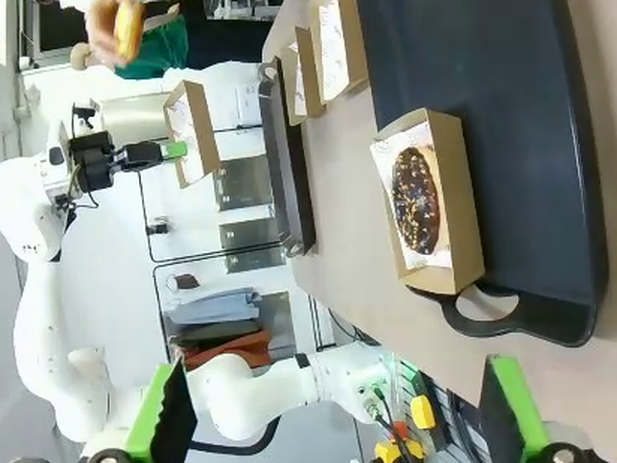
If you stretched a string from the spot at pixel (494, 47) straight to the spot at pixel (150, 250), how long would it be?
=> 422.7cm
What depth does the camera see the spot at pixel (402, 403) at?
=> 106.1cm
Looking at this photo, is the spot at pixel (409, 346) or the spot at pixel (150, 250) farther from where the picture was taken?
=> the spot at pixel (150, 250)
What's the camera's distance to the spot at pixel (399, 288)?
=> 61.1cm
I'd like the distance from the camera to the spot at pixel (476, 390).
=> 45.2cm
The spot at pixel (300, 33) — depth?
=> 78.7cm
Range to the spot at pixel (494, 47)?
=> 34.1cm
